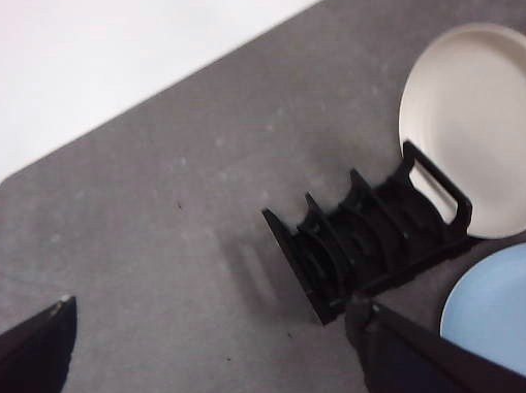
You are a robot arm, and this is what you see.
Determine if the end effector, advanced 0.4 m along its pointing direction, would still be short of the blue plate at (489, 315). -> No
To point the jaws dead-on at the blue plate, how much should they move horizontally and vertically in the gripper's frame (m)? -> Before approaching the blue plate, the arm must first move 0.259 m to the right and 0.171 m down.
